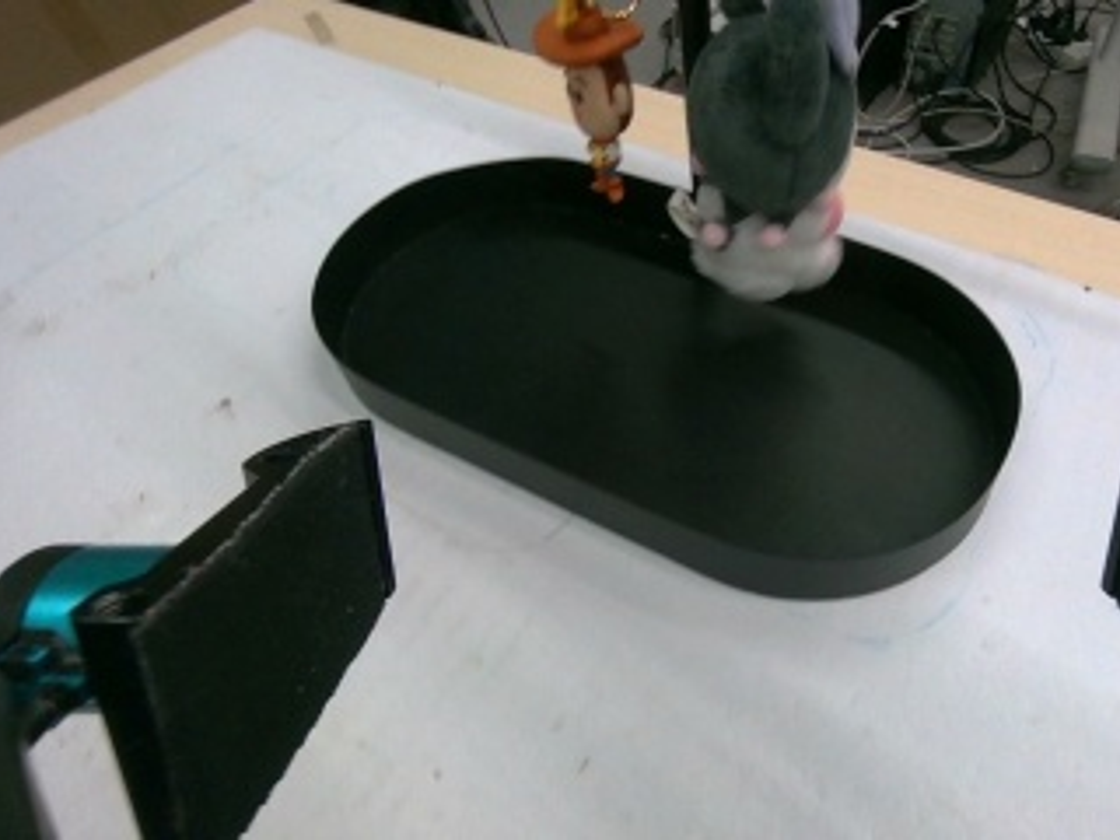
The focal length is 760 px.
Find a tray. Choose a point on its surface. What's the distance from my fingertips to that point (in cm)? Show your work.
Where the fingertips would meet: pixel (724, 463), depth ≈ 11.2 cm
Tray: pixel (502, 449), depth ≈ 27.2 cm
Forward = object depth − fingertip depth = 27.2 − 11.2 = 16.0 cm
Right of the fingertips ≈ -6.6 cm
Down from the fingertips ≈ 0.4 cm
Total distance = √(forward² + right² + down²) = √(16.0² + (-6.6)² + 0.4²) = 17.3 cm
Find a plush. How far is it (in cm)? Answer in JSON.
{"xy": [768, 134], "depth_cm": 24.5}
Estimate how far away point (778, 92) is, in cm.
23.5
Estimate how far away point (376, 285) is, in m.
0.368
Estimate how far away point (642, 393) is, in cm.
31.5
